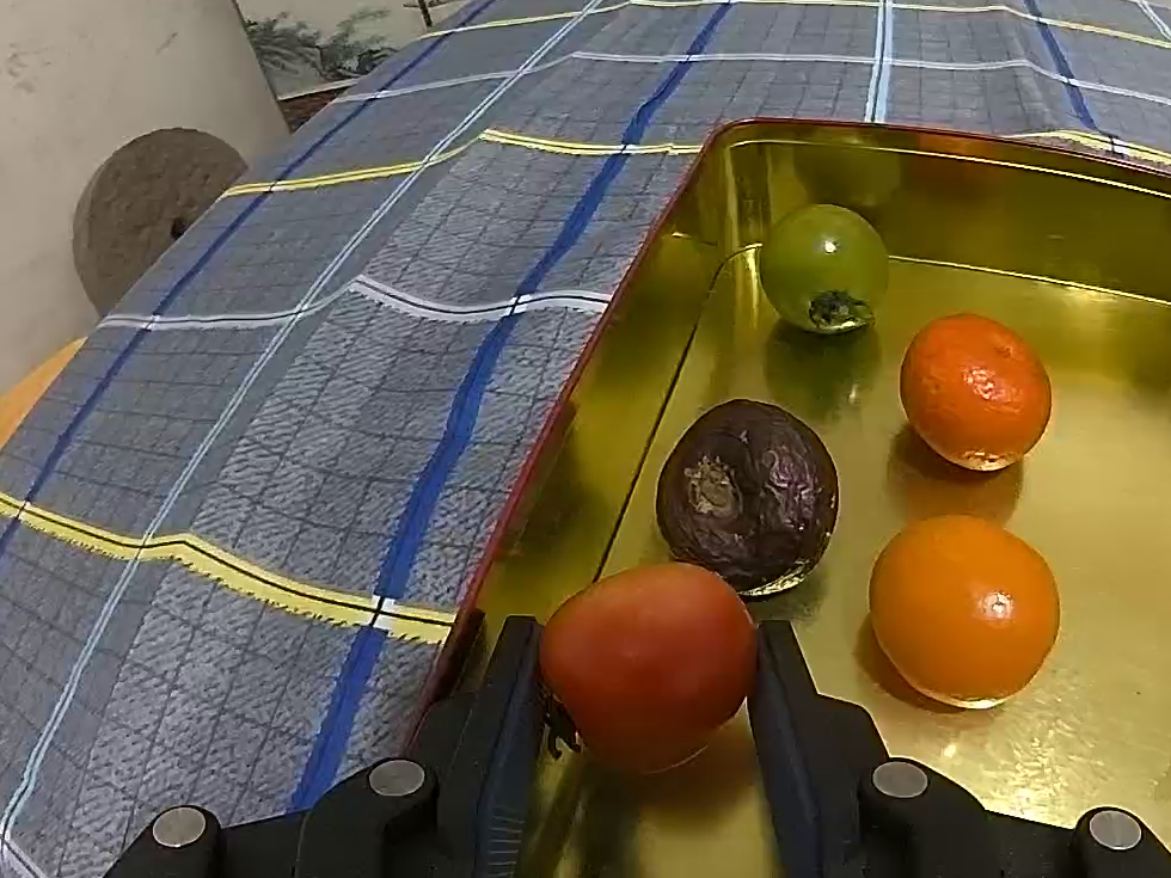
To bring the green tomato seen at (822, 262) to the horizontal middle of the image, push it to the left.
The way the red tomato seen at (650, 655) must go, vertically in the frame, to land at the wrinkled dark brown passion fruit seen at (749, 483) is up.
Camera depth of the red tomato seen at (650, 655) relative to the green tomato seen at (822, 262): closer.
